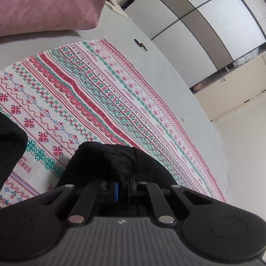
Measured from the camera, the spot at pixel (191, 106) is 91 centimeters away.
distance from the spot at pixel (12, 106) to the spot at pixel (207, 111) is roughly 260 centimeters
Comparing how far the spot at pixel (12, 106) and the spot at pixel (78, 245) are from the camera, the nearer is the spot at pixel (78, 245).
